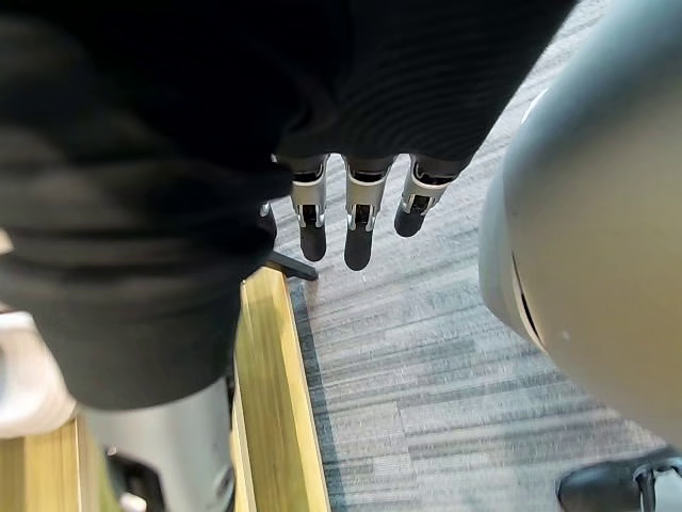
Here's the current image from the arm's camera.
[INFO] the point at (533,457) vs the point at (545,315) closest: point at (545,315)
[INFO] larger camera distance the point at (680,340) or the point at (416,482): point at (416,482)
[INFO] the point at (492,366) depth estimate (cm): 53
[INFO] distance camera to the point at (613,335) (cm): 11
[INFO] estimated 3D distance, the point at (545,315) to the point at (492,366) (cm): 45
